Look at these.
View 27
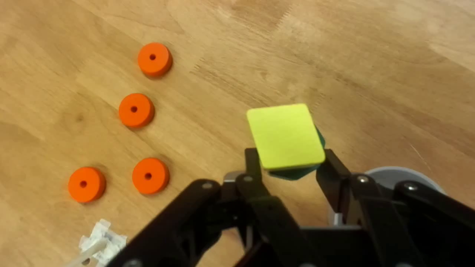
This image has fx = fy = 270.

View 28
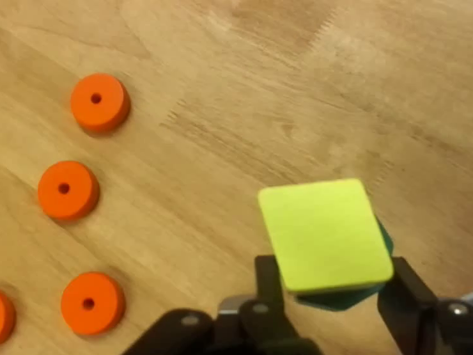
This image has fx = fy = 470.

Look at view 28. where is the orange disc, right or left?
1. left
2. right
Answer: 1
